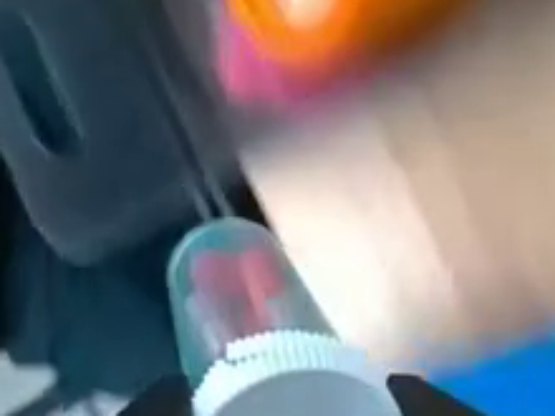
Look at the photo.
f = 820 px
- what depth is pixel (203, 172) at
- About 13.2 inches
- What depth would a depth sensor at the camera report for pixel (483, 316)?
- About 10.6 inches
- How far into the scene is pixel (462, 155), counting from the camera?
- About 10.3 inches
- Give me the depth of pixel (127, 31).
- About 13.2 inches
